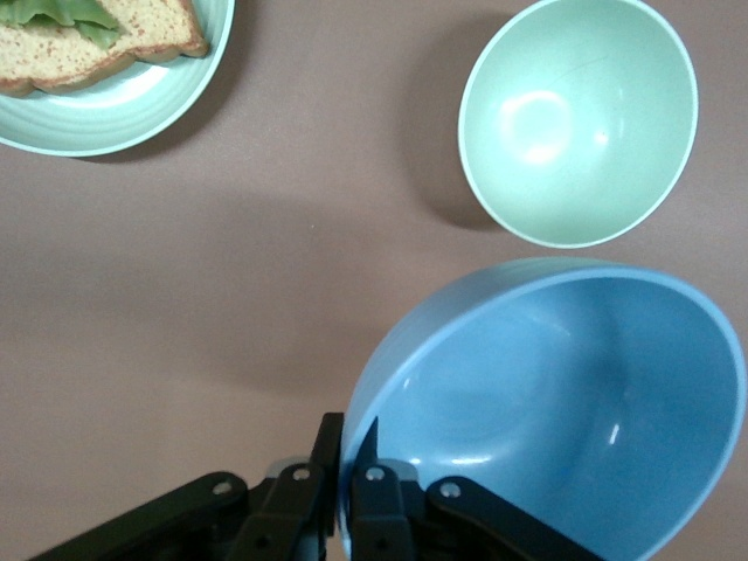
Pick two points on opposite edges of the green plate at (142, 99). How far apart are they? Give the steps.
Actual size ~ 13.5 cm
Edges: (14, 146), (227, 42)
Apparent size = sqrt((227 - 14)**2 + (146 - 42)**2) = 237 px
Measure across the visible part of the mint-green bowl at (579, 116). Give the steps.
Actual size ~ 13.4 cm
Edges: (458, 124), (695, 124)
Apparent size = 695 - 458 = 237 px
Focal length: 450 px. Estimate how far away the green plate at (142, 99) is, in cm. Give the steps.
Depth = focal length * actual size / apparent size = 450 * 13.5 / 237 = 25.6 cm
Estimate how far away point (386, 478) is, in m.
0.117
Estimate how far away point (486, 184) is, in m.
0.274
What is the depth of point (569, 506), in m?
0.176
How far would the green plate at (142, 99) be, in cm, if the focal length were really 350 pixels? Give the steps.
Depth = focal length * actual size / apparent size = 350 * 13.5 / 237 = 19.9 cm
